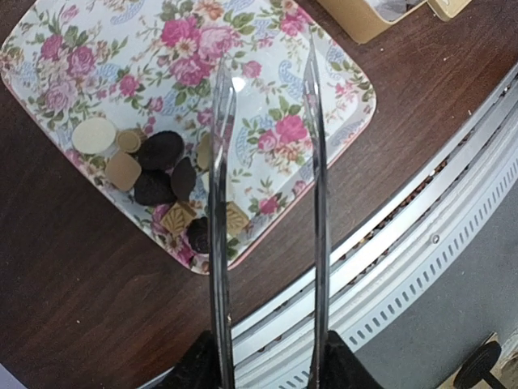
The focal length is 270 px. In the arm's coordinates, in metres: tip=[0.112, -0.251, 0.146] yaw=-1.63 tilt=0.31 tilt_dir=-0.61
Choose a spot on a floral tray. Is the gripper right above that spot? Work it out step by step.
Floral tray: pixel (132, 62)
Spot straight below the gripper: (242, 246)
Error right in the image ≈ -0.090 m
Error up in the image ≈ 0.148 m
Image right, in the arm's axes = (cos(yaw), sin(yaw)) = (cos(-1.63), sin(-1.63)) = (-0.059, -0.998)
Image up, in the arm's axes = (-sin(yaw), cos(yaw)) = (0.998, -0.059)
Move = error right * image right + error up * image up = -0.090 * (-0.059, -0.998) + 0.148 * (0.998, -0.059) = (0.153, 0.081) m
Goal = tip + move = (0.112, -0.251) + (0.153, 0.081) = (0.265, -0.170) m
Length of the move = sqrt(0.153^2 + 0.081^2) = 0.173 m
Lined up (within 0.02 m)? 0.173 >= 0.02, so no
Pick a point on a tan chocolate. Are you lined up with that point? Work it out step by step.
Tan chocolate: pixel (123, 170)
Spot straight below the gripper: (242, 246)
Error right in the image ≈ -0.092 m
Error up in the image ≈ 0.061 m
Image right, in the arm's axes = (cos(yaw), sin(yaw)) = (cos(-1.63), sin(-1.63)) = (-0.059, -0.998)
Image up, in the arm's axes = (-sin(yaw), cos(yaw)) = (0.998, -0.059)
Move = error right * image right + error up * image up = -0.092 * (-0.059, -0.998) + 0.061 * (0.998, -0.059) = (0.066, 0.088) m
Goal = tip + move = (0.112, -0.251) + (0.066, 0.088) = (0.178, -0.163) m
Length of the move = sqrt(0.066^2 + 0.088^2) = 0.110 m
Lined up (within 0.02 m)? 0.110 >= 0.02, so no
